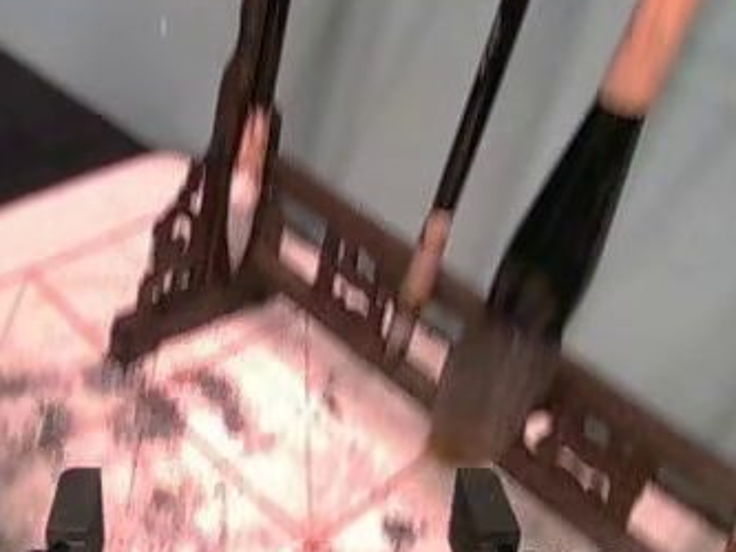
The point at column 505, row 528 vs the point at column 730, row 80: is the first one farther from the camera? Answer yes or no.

no

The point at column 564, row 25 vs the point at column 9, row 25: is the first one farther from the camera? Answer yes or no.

no

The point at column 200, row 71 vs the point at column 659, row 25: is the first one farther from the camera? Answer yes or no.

yes

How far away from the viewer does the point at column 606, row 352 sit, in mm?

The point at column 606, row 352 sits 539 millimeters from the camera.

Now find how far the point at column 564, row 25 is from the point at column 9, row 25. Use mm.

The real-world distance between the point at column 9, row 25 and the point at column 564, row 25 is approximately 534 millimeters.

